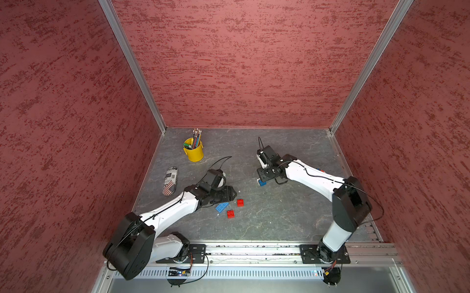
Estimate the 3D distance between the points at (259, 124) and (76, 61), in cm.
96.1
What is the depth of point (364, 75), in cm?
94.8
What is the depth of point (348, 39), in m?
0.83
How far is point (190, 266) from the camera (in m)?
0.72
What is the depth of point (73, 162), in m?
0.59
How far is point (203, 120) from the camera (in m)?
1.22
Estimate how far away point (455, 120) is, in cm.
55.7
